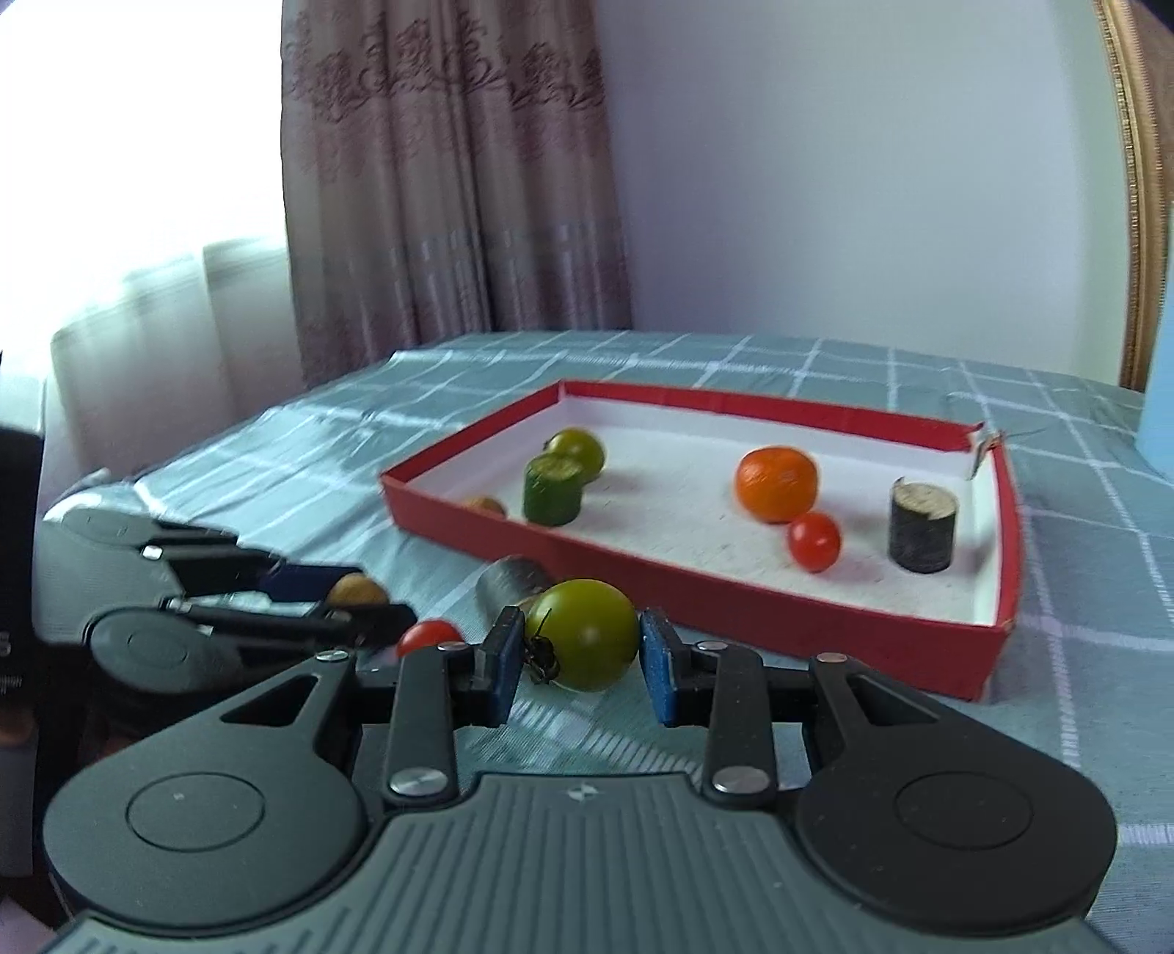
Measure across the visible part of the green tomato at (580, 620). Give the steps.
Physical span ≈ 2.8 cm
Opposite edges: (576, 579), (589, 691)
Span in pixels = √((589 − 576)² + (691 − 579)²) = 113 px
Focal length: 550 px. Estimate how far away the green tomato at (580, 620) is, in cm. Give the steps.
Distance from the camera = focal length × physical span ÷ span in pixels = 550 × 2.8 ÷ 113 = 13.6 cm
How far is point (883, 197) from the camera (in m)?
0.875
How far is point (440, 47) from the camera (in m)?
0.854
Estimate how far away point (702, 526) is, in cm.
28.4
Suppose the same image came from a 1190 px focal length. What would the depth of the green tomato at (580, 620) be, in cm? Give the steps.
Distance from the camera = focal length × physical span ÷ span in pixels = 1190 × 2.8 ÷ 113 = 29.5 cm
